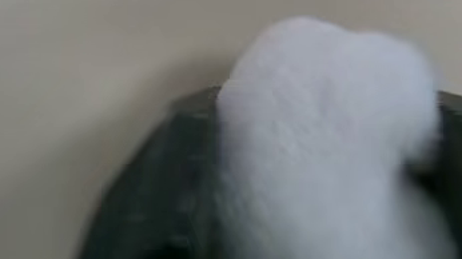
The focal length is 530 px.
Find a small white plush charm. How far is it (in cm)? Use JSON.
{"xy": [335, 240], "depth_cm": 7.0}
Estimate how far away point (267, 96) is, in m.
0.079
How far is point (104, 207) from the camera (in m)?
0.065
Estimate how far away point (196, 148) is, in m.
0.071
